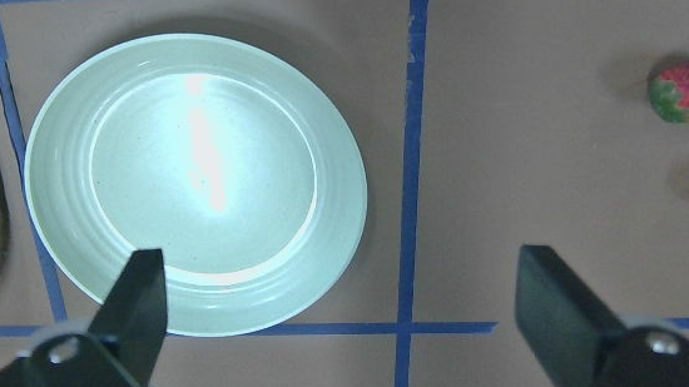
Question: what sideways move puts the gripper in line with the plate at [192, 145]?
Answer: left: 3.1 inches

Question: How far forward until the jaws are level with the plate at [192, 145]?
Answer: approximately 7.3 inches

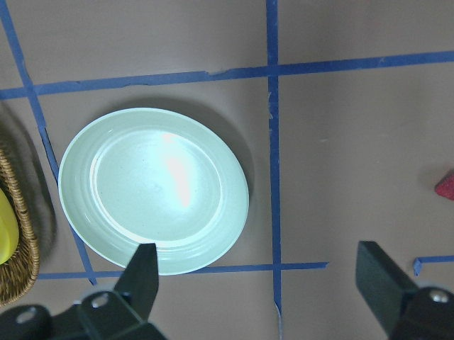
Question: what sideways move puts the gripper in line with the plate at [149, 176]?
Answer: left: 4.1 inches

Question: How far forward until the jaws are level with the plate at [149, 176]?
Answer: approximately 7.6 inches

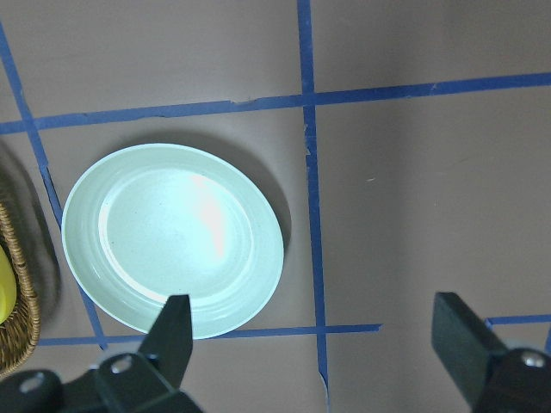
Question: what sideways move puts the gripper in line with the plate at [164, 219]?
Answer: left: 4.9 inches

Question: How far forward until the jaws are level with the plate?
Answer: approximately 8.1 inches

